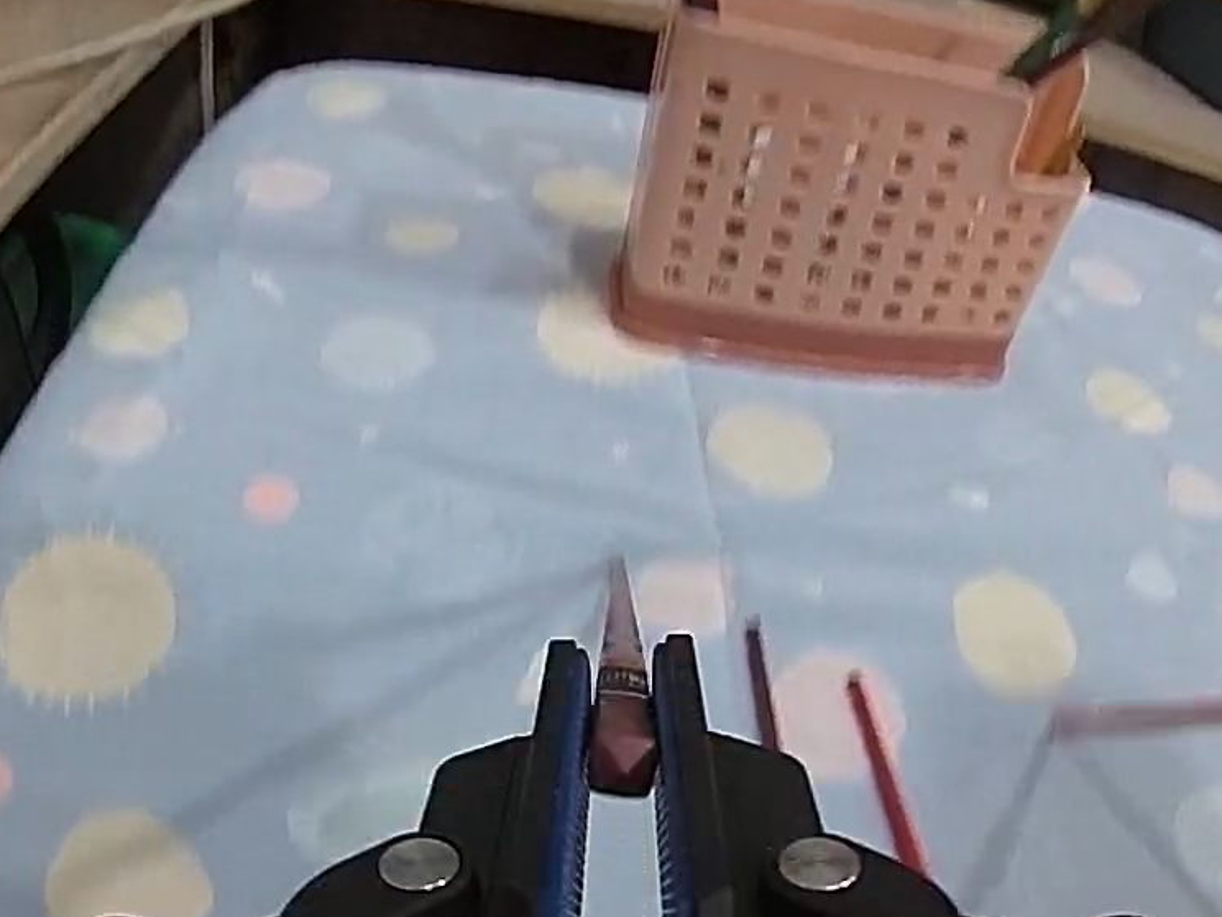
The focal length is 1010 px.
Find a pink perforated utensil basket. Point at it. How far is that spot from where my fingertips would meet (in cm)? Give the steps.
Where the fingertips would meet: pixel (617, 666), depth ~ 13.1 cm
Pink perforated utensil basket: pixel (840, 209), depth ~ 38.6 cm
Ahead = object depth - fingertip depth = 38.6 - 13.1 = 25.5 cm
Right of the fingertips ~ 8.7 cm
Down from the fingertips ~ -11.1 cm
Total distance = sqrt(ahead**2 + right**2 + down**2) = sqrt(25.5**2 + 8.7**2 + (-11.1)**2) = 29.1 cm
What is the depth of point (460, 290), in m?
0.43
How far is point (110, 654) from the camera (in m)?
0.28
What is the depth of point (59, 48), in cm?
41.8
